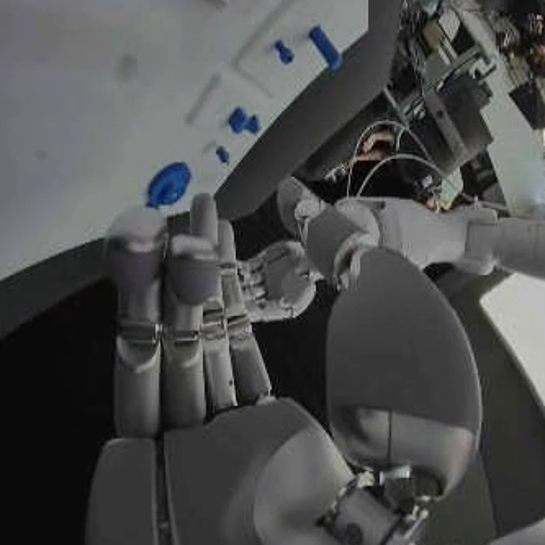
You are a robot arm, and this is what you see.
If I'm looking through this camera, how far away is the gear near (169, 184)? 258 mm
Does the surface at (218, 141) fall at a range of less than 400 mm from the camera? yes
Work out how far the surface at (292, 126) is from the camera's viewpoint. 421 mm
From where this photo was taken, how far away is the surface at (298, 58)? 222 mm
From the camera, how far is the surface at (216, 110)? 221 mm
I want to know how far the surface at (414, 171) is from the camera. 1142 mm
